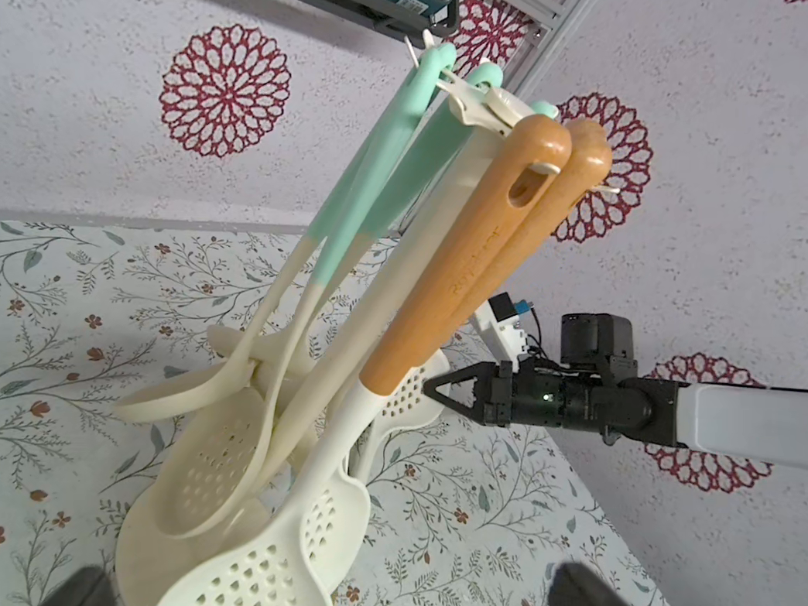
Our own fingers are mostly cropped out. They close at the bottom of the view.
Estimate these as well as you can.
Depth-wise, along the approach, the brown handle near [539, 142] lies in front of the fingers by 0.112 meters.
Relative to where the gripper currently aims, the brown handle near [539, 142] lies 0.064 meters right and 0.054 meters up.
